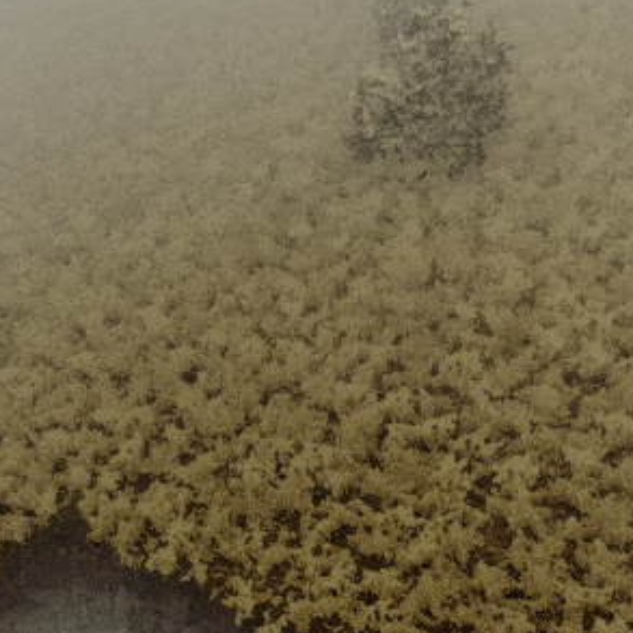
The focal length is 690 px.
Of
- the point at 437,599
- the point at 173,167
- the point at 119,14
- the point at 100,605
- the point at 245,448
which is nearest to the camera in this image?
the point at 437,599

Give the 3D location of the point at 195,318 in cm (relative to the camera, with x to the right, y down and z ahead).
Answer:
(-241, 9, 1340)

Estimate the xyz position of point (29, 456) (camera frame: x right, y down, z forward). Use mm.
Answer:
(-5103, 2479, 11376)

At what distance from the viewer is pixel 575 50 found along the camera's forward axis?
18102mm

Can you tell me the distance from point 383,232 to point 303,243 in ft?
5.37

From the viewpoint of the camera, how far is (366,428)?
34.0 feet

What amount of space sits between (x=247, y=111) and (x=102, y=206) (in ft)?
17.3

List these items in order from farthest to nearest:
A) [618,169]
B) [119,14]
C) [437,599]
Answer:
[119,14]
[618,169]
[437,599]

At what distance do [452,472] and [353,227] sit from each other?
6389 millimetres

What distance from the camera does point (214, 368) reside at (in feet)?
41.1

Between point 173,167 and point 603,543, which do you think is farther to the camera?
point 173,167

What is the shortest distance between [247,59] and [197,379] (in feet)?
47.7

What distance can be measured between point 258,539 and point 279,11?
22.0m

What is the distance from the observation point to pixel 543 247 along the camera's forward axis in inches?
525

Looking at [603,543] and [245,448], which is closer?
[603,543]

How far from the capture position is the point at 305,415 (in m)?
11.1

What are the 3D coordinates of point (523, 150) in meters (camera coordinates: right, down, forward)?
(4.05, -3.24, 15.97)

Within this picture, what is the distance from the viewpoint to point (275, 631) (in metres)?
8.23

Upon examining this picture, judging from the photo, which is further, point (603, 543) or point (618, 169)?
point (618, 169)

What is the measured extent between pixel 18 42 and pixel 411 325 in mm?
26365

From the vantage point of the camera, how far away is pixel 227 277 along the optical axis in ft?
46.1

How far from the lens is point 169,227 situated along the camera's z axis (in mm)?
16136

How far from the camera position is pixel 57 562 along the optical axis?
9.77 meters
